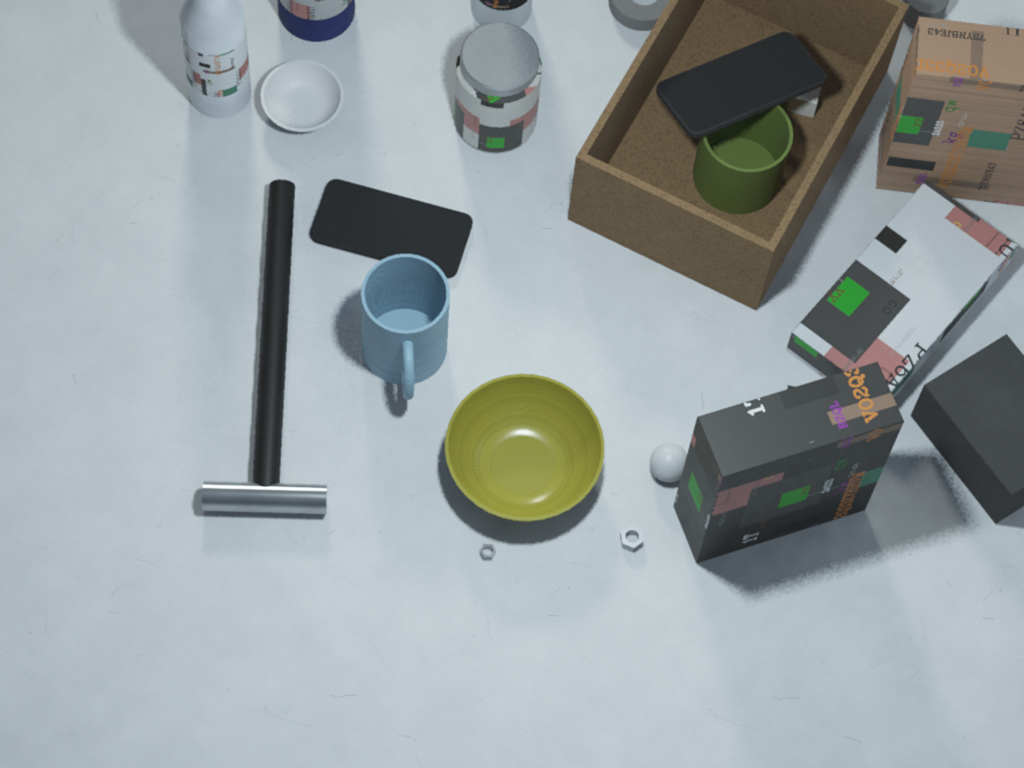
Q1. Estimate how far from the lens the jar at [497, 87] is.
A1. 8.0 feet.

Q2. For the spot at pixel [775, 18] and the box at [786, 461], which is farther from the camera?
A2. The spot at pixel [775, 18].

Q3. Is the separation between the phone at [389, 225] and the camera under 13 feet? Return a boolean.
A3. True

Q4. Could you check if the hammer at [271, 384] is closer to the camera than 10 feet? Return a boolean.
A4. True

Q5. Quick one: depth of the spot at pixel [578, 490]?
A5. 7.8 feet.

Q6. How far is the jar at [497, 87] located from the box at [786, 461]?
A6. 1.6 feet.

